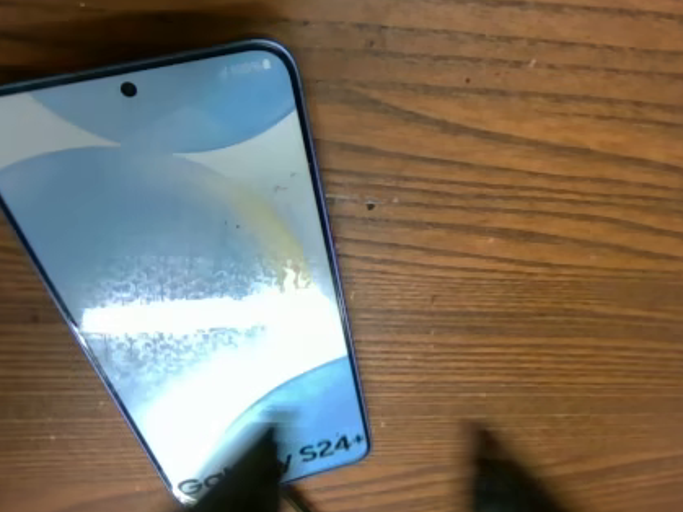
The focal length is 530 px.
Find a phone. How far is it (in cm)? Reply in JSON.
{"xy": [144, 158], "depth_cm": 12.7}
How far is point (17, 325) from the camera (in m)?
0.158
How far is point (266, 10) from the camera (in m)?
0.123
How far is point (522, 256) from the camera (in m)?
0.179
